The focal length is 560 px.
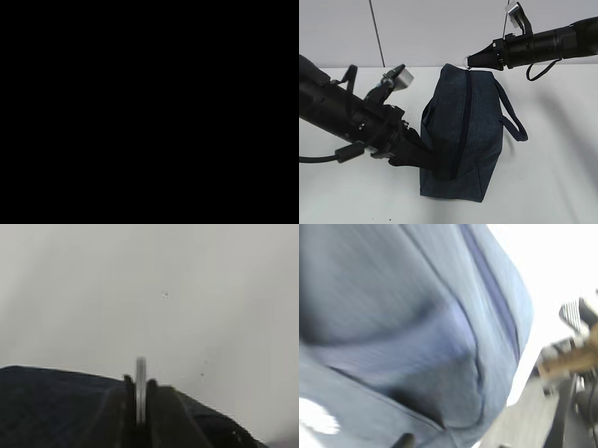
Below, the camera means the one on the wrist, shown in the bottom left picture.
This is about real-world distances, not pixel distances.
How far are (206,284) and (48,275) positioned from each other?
0.229 meters

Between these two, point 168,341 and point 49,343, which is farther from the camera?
point 49,343

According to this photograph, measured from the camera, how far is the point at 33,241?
63.3 centimetres

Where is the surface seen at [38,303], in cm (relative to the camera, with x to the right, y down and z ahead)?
(-11.2, -3.3, 55.8)

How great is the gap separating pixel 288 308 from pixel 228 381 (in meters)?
0.057

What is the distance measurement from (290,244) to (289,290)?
3.5 cm

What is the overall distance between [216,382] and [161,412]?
0.248 metres

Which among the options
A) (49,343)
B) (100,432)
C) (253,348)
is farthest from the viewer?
(49,343)

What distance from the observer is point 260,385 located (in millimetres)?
323

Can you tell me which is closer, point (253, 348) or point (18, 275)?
point (253, 348)

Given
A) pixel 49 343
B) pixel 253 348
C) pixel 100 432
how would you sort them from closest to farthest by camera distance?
pixel 100 432
pixel 253 348
pixel 49 343

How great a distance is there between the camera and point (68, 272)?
54.2 centimetres

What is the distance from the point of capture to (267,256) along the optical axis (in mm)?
364

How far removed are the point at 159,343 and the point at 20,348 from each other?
194mm

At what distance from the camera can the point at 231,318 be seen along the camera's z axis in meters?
0.362

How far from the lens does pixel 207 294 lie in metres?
0.388

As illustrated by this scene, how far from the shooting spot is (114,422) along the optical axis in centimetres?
10.0

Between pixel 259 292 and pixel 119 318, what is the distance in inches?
5.25

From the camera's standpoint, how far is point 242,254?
0.382 metres

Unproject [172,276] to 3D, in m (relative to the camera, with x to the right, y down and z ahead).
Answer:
(0.017, -0.045, 0.425)

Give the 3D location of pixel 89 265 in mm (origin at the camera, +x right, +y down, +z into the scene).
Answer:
(-57, -66, 520)

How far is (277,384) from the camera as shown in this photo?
1.034 feet

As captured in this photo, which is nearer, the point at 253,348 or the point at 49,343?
the point at 253,348
